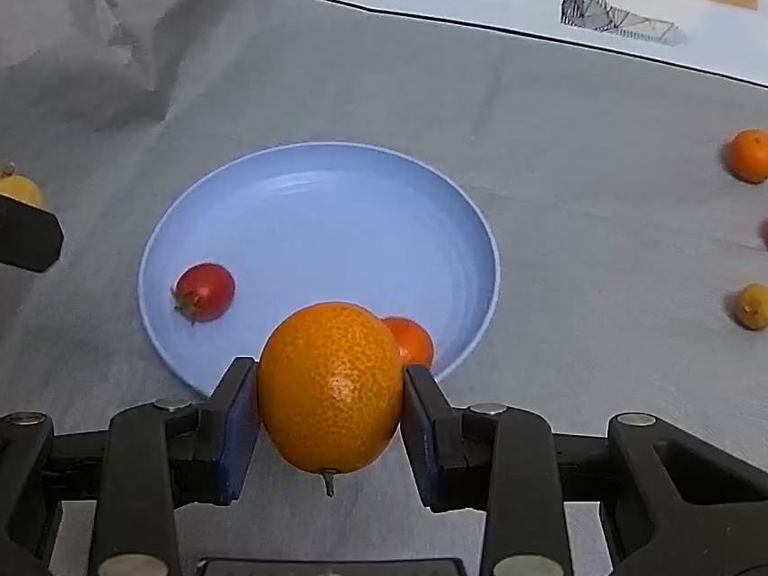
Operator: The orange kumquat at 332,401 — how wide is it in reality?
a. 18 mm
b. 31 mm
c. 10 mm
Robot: b
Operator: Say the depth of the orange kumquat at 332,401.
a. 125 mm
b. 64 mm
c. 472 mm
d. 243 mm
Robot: a
